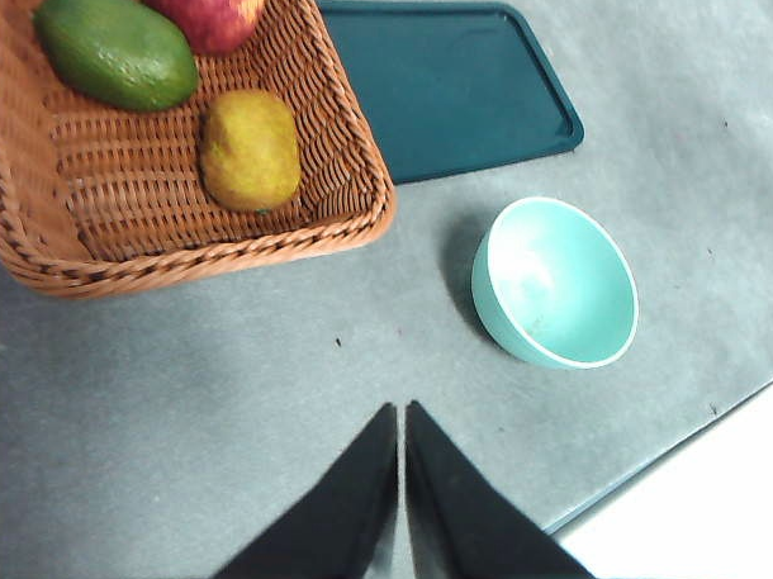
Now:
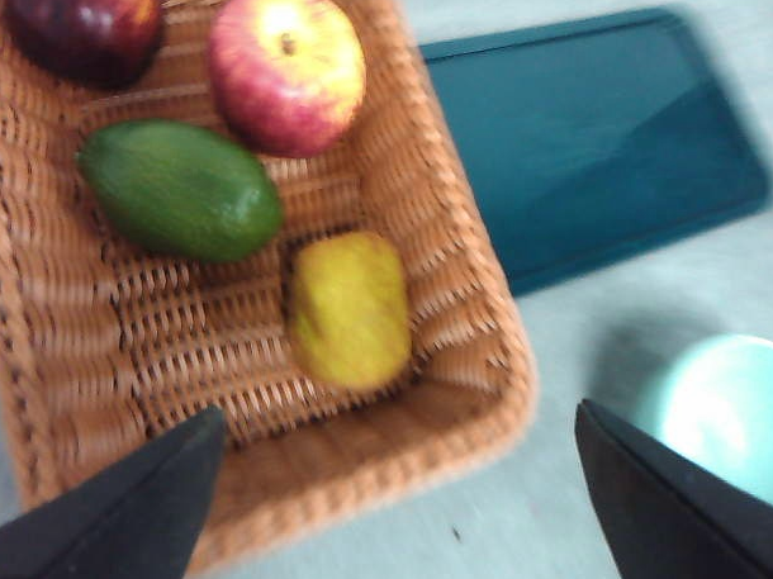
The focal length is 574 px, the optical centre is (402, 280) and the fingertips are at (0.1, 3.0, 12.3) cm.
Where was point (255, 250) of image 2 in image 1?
[175, 109]
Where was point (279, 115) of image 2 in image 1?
out of view
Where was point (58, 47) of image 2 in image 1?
out of view
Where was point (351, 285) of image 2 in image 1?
[254, 118]
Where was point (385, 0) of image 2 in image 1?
out of view
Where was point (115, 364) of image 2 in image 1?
[55, 181]
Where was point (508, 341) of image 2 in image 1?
[375, 170]
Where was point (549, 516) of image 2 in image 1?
[411, 336]
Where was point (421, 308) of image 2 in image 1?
[309, 167]
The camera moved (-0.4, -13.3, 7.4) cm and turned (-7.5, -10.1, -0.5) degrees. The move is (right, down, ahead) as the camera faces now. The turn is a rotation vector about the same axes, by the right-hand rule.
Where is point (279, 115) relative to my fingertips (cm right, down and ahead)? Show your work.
Match in image 1: out of view, so can't triangulate
Depth ≈ 25.1 cm
Right of the camera = (x - centre x) · depth / focal length = (279 - 402) · 25.1 / 574 = -5.4 cm
Down from the camera = (y - centre y) · depth / focal length = (115 - 280) · 25.1 / 574 = -7.2 cm
Offset = (right, down, depth) - fingertips = (-5.4, -7.2, 25.1) - (0.1, 3.0, 12.3) = (-5.5, -10.2, 12.8) cm
Would the fingertips close on that exact spot? no
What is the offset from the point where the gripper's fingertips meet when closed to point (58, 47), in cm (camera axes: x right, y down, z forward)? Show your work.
Match in image 1: out of view, so can't triangulate
Depth ≈ 24.7 cm
Right of the camera = (x - centre x) · depth / focal length = (58 - 402) · 24.7 / 574 = -14.8 cm
Down from the camera = (y - centre y) · depth / focal length = (47 - 280) · 24.7 / 574 = -10.0 cm
Offset = (right, down, depth) - fingertips = (-14.8, -10.0, 24.7) - (0.1, 3.0, 12.3) = (-14.9, -13.0, 12.4) cm
Would the fingertips close on that exact spot? no
